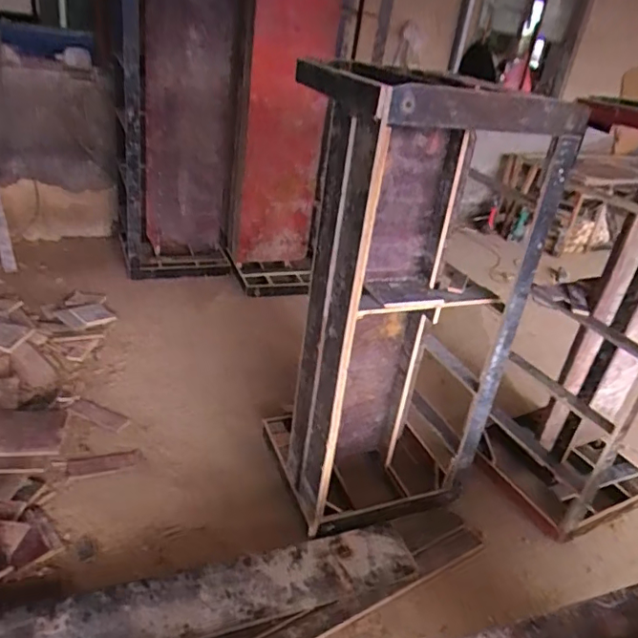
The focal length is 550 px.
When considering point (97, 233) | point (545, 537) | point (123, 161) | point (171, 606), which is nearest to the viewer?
point (171, 606)

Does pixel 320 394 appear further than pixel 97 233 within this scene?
No

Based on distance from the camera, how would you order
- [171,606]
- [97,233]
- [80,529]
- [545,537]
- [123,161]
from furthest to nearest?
[97,233] > [123,161] > [545,537] > [80,529] > [171,606]

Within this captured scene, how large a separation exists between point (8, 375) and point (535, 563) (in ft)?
6.408

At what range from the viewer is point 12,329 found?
2178 millimetres

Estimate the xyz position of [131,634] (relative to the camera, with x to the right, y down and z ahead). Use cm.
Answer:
(-46.9, 78.9, 136.4)

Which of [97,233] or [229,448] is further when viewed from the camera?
[97,233]

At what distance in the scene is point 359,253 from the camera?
4.109ft

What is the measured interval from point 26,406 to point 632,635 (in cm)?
184.7

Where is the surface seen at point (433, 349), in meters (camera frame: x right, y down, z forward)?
(0.390, 0.103, 1.866)

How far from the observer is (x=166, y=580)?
1.472 meters

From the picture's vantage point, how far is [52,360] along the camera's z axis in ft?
7.155

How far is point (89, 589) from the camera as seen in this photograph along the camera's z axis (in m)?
1.427

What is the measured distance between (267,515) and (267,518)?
1.0 centimetres

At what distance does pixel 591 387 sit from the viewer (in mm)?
1716

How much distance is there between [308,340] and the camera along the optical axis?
5.190 ft

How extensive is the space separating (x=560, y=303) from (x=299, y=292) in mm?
1397

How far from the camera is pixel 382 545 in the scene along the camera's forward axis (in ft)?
5.612

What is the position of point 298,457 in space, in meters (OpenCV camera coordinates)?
(-0.065, 0.439, 1.735)

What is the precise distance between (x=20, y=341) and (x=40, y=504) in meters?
0.783

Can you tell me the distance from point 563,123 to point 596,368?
0.788m

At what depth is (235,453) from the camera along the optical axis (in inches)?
77.56
